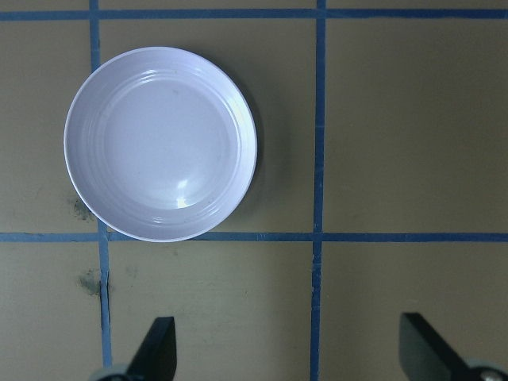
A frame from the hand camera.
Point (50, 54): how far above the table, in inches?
0.0

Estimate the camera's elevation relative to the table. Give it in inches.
16.0

